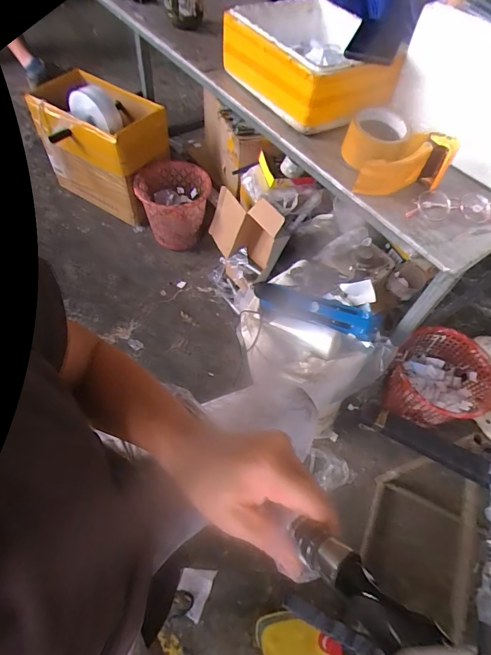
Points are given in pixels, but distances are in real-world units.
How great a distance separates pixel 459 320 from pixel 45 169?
6.098 ft

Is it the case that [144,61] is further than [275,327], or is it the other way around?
[144,61]

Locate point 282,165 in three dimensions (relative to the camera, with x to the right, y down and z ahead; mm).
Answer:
(122, -538, 1221)

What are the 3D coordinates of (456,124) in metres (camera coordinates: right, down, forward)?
(0.335, -0.322, 0.581)

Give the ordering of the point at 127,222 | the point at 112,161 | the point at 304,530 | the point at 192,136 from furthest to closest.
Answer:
the point at 192,136 > the point at 127,222 > the point at 112,161 > the point at 304,530

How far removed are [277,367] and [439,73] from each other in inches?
23.70

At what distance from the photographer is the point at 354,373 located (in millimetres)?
859

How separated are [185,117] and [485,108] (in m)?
1.952

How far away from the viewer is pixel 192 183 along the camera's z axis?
1429 mm

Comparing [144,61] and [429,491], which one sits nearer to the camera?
[429,491]

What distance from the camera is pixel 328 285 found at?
3.107 ft

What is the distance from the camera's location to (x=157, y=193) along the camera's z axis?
4.564ft

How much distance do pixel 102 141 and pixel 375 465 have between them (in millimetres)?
1392

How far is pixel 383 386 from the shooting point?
1178 millimetres

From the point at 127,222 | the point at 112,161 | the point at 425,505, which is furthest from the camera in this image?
the point at 127,222

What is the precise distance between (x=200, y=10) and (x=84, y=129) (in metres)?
0.639

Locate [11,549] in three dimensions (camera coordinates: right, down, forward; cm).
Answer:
(-13.6, 12.9, 21.3)

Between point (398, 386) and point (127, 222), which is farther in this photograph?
point (127, 222)

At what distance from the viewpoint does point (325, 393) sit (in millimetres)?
891

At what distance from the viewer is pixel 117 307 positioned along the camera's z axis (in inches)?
52.75

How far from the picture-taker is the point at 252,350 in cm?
88.5

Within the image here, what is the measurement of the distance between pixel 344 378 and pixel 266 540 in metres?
0.647

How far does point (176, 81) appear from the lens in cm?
216.8
